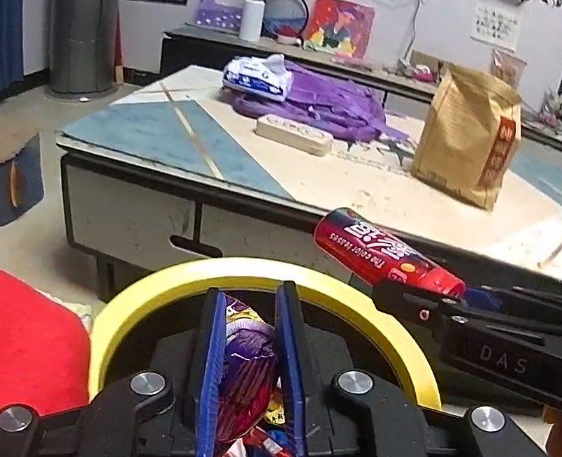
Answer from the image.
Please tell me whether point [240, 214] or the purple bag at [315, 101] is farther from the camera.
The purple bag at [315, 101]
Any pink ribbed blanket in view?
No
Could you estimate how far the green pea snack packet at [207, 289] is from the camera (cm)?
Not in this picture
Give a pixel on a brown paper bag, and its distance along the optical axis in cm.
[465, 137], 74 centimetres
